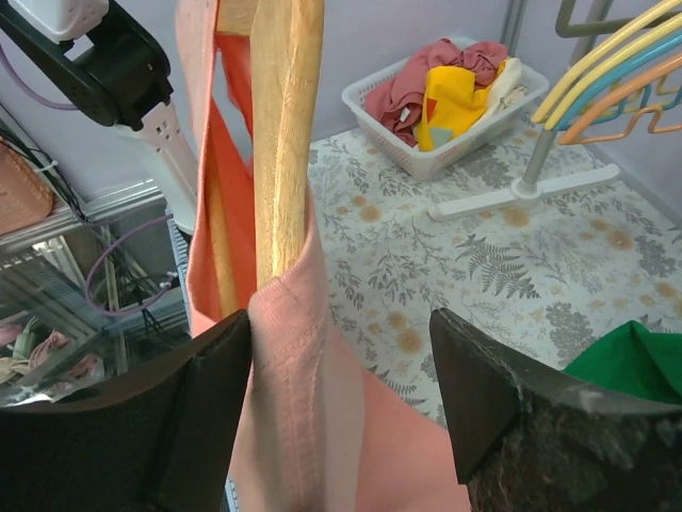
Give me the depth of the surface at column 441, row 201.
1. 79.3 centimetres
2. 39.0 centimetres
1
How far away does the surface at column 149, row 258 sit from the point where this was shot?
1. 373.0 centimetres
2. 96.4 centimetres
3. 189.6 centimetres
2
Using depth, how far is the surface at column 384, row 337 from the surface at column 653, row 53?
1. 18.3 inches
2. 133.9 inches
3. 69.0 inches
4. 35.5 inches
1
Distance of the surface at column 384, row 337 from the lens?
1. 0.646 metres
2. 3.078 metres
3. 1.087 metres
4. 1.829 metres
1
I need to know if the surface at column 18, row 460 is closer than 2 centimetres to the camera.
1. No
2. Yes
1
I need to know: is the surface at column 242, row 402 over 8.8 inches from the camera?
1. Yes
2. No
2
